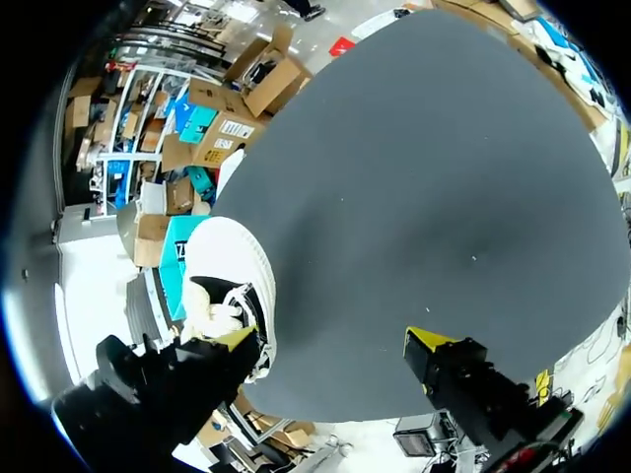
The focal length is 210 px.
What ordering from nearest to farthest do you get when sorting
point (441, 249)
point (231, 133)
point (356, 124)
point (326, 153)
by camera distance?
point (441, 249) → point (356, 124) → point (326, 153) → point (231, 133)

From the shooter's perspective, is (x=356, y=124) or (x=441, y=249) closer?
(x=441, y=249)

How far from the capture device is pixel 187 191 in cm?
144.9

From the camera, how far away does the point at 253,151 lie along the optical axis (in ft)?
1.449

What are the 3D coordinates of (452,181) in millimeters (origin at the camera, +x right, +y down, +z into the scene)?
(163, -93, 230)

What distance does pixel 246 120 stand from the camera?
111.3 centimetres

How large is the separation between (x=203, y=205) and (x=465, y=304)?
1698 mm

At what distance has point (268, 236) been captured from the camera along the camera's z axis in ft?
1.397

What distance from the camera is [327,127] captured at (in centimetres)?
32.4

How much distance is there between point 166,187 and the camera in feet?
4.777

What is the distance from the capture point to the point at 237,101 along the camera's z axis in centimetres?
111.0

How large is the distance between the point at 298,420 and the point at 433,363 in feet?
2.037

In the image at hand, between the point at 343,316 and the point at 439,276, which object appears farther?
the point at 343,316

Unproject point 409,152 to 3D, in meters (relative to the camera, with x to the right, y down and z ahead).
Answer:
(0.115, -0.142, 0.256)

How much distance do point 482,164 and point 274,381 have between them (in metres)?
0.666

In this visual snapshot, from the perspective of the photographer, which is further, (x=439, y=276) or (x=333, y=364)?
(x=333, y=364)

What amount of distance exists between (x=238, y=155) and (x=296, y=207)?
1.203m

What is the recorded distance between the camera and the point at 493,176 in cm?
19.5

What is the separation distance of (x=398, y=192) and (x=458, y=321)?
203 mm

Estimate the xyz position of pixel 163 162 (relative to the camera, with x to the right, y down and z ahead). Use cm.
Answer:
(-117.8, -63.7, 101.1)

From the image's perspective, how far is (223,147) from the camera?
3.985 feet

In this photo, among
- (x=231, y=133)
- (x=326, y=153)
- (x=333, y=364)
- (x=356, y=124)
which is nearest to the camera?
(x=356, y=124)

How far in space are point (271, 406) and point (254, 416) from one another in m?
1.673
